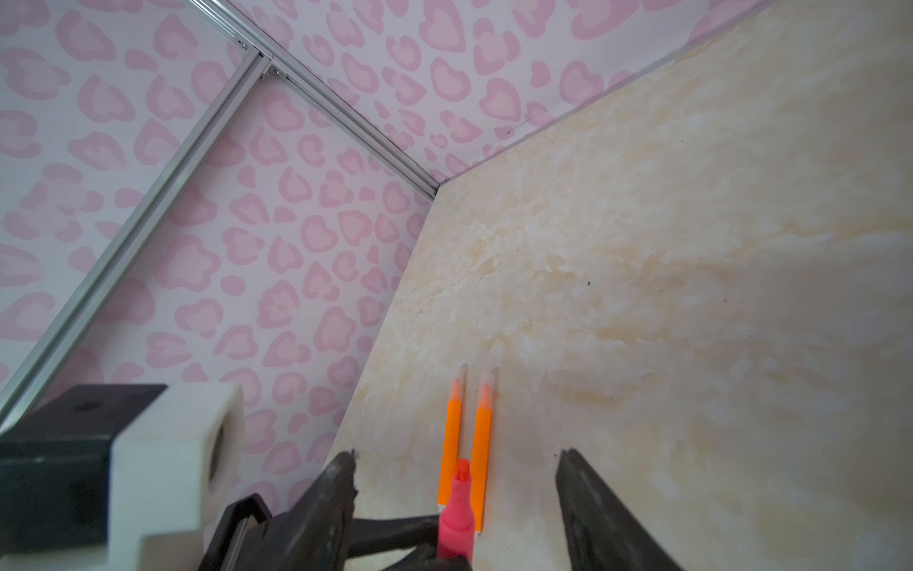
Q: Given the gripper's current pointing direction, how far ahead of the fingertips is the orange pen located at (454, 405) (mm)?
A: 198
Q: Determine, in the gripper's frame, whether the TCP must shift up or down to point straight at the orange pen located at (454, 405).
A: down
